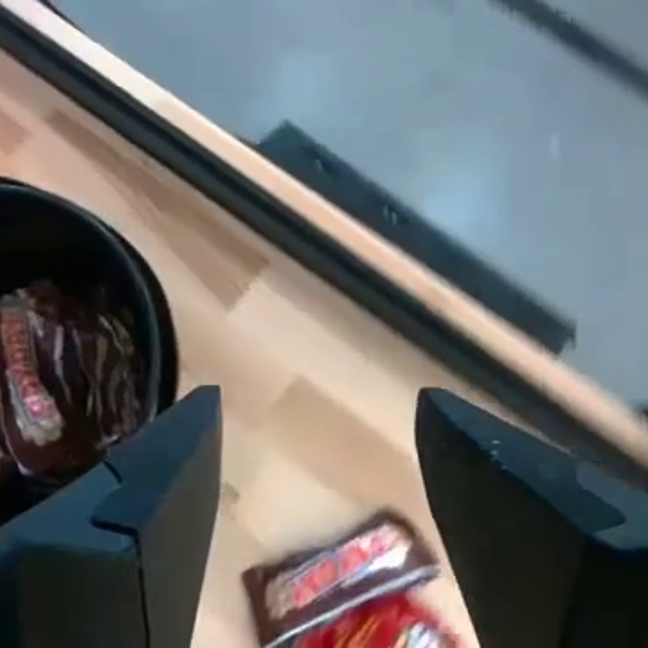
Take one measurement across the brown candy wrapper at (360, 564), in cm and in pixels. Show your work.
Actual span ≈ 9.3 cm
Edges: (252, 611), (419, 539)
Span in pixels = √((419 − 252)² + (611 − 539)²) = 182 px
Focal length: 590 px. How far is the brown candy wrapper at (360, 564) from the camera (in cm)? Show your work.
Depth = focal length × actual span / span in pixels = 590 × 9.3 / 182 = 30.1 cm
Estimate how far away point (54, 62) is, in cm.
36.6
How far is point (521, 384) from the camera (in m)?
0.325
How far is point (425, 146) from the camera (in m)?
1.296
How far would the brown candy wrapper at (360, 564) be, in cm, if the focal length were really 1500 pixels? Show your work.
Depth = focal length × actual span / span in pixels = 1500 × 9.3 / 182 = 76.6 cm
